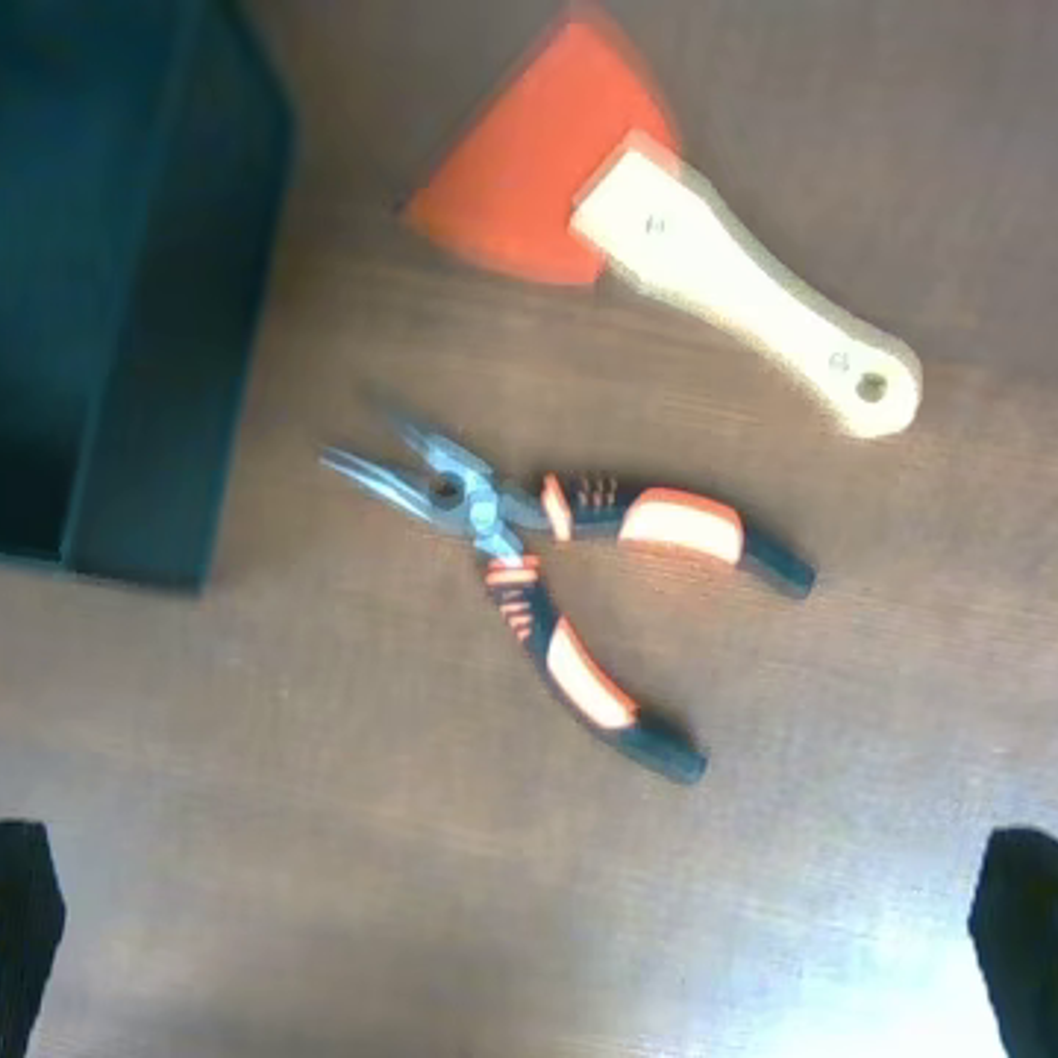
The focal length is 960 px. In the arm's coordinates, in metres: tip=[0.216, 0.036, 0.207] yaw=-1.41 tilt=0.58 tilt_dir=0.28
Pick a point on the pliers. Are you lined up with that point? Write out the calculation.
Pliers: pixel (586, 504)
Where the gripper would land: (565, 729)
Gap right in the picture ~ 0.007 m
Gap up in the picture ~ 0.073 m
Picture right, in the arm's axes = (cos(yaw), sin(yaw)) = (cos(-1.41), sin(-1.41)) = (0.160, -0.987)
Picture up, in the arm's axes = (-sin(yaw), cos(yaw)) = (0.987, 0.160)
Move = gap right * picture right + gap up * picture up = 0.007 * (0.160, -0.987) + 0.073 * (0.987, 0.160) = (0.073, 0.005) m
Target = tip + move = (0.216, 0.036) + (0.073, 0.005) = (0.289, 0.041) m
Length of the move = sqrt(0.073**2 + 0.005**2) = 0.073 m
Lined up (within 0.02 m)? 0.073 >= 0.02, so no
